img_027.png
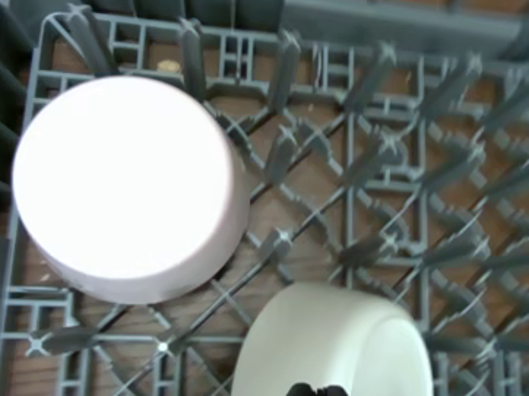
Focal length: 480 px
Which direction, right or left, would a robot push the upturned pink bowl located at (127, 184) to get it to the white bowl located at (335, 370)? right
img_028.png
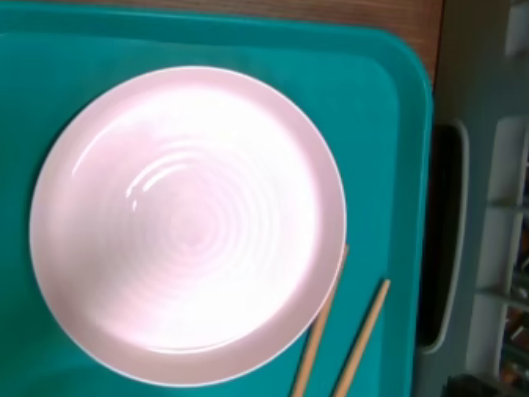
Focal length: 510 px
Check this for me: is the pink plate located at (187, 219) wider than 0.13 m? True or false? true
